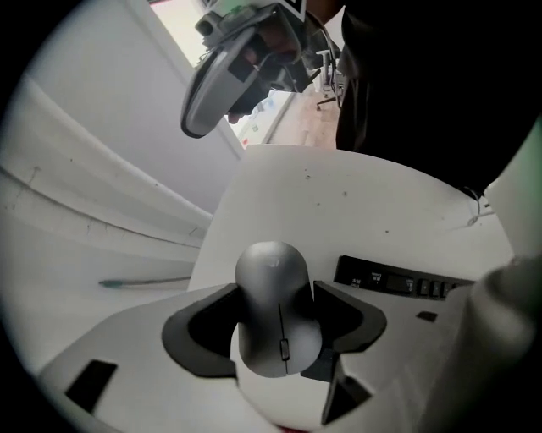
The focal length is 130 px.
(1) distance camera the mouse at 274,296
Use mm. Answer in JSON.
Solution: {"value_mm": 96}
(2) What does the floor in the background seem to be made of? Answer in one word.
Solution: Wood
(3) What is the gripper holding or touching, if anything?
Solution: A grey computer mouse
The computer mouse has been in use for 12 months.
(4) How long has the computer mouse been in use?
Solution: The computer mouse has been in use for 12 months.
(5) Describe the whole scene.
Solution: A gripper with black fingertips has a grey computer mouse between its jaws, above a white surface. Part of a black keyboard shows to the right, and a pen-like stick lies to the left. Another grey device and a dark shape are at the top, with a wooden-looking floor beyond.
